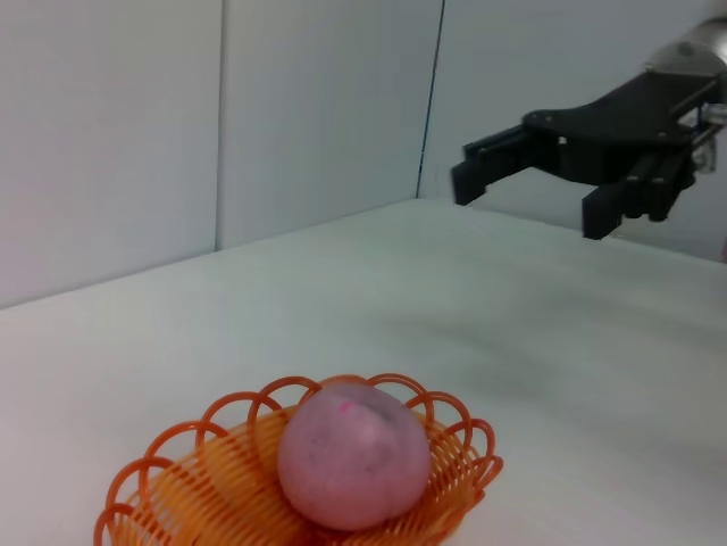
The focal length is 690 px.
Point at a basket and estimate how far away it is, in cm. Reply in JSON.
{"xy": [218, 497], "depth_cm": 28.3}
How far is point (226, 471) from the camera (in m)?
0.291
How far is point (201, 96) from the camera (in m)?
0.565
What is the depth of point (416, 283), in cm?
60.2
